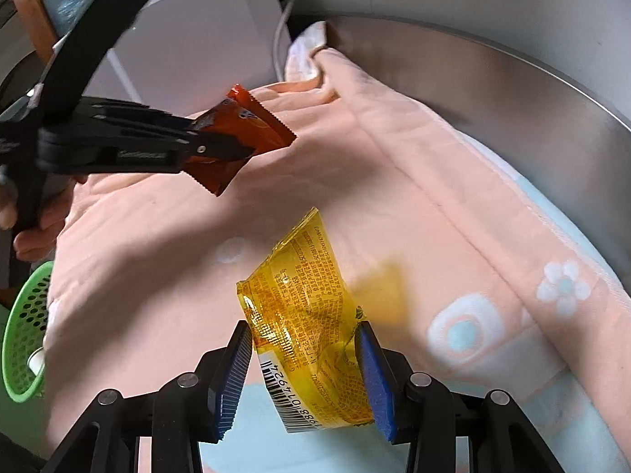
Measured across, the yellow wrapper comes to 0.048 metres.
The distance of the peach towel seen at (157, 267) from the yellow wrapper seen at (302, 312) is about 0.173 metres.
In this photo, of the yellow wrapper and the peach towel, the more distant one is the peach towel.
